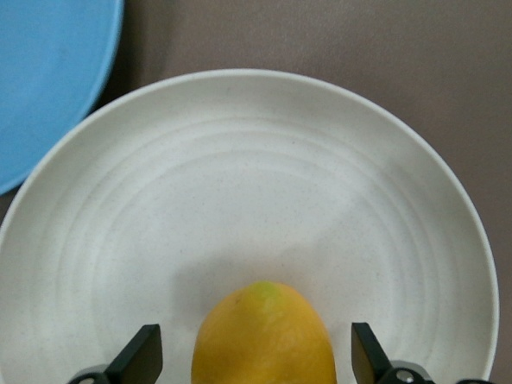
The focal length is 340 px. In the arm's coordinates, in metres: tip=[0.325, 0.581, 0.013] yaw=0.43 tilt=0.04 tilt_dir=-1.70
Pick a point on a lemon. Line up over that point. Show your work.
Lemon: pixel (263, 354)
Spot straight below the gripper: (256, 329)
Gap right in the image ≈ 0.006 m
Gap up in the image ≈ 0.014 m (measured parallel to the ground, though from here the point appears below the landing spot)
Image right, in the arm's axes = (cos(yaw), sin(yaw)) = (cos(0.43), sin(0.43)) = (0.909, 0.417)
Image up, in the arm's axes = (-sin(yaw), cos(yaw)) = (-0.417, 0.909)
Move = gap right × image right + gap up × image up = 0.006 × (0.909, 0.417) + 0.014 × (-0.417, 0.909) = (0.000, 0.015) m
Target = tip + move = (0.325, 0.581) + (0.000, 0.015) = (0.325, 0.596) m
Distance to move = √(0.000² + 0.015²) = 0.015 m
Lined up before the move (within 0.02 m)? 0.015 < 0.02, so yes
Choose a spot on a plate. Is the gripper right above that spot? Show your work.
Plate: pixel (259, 173)
Spot straight below the gripper: (256, 329)
Gap right in the image ≈ 0.002 m
Gap up in the image ≈ 0.077 m
Image right, in the arm's axes = (cos(yaw), sin(yaw)) = (cos(0.43), sin(0.43)) = (0.909, 0.417)
Image up, in the arm's axes = (-sin(yaw), cos(yaw)) = (-0.417, 0.909)
Move = gap right × image right + gap up × image up = 0.002 × (0.909, 0.417) + 0.077 × (-0.417, 0.909) = (-0.030, 0.071) m
Target = tip + move = (0.325, 0.581) + (-0.030, 0.071) = (0.295, 0.652) m
Distance to move = √((-0.030)² + 0.071²) = 0.077 m
Lined up (within 0.02 m)? 0.077 ≥ 0.02, so no
